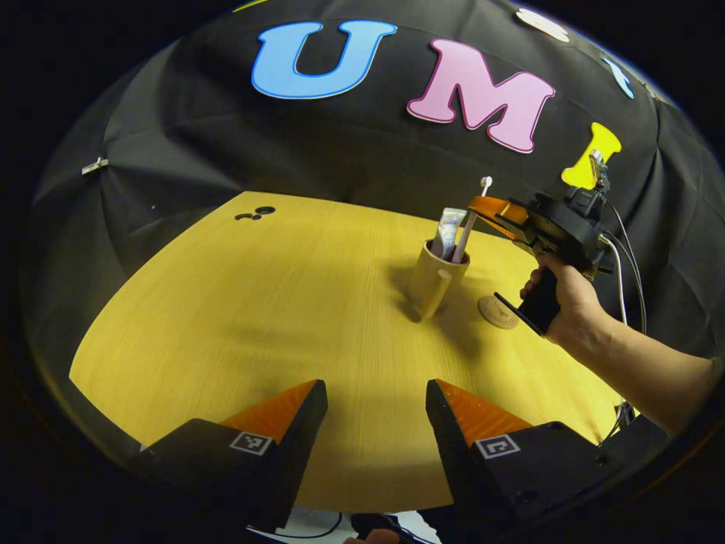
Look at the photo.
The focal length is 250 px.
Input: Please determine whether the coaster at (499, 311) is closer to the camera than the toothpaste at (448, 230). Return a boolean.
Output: false
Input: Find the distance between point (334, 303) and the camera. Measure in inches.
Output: Maybe 14.0 in.
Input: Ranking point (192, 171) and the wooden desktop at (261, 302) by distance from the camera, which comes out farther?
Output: Point (192, 171) is the farther one.
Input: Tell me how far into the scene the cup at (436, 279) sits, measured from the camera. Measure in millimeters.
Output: 302 mm, roughly.
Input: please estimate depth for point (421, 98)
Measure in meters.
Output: 0.409 m.
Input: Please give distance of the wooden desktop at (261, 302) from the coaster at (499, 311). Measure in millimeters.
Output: I'd say 413 mm.
